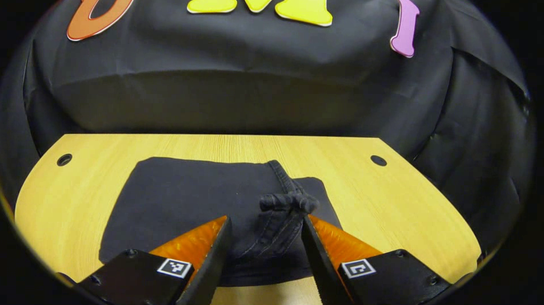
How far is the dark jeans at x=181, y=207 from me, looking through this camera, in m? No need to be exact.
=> 0.22 m
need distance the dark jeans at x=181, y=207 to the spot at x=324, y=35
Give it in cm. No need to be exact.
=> 52 cm
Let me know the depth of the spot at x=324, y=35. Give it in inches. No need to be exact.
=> 14 in
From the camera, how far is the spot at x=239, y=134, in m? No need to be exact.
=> 0.51 m
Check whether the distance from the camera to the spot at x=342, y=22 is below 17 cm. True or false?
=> false
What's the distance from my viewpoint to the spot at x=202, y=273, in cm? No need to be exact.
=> 7 cm
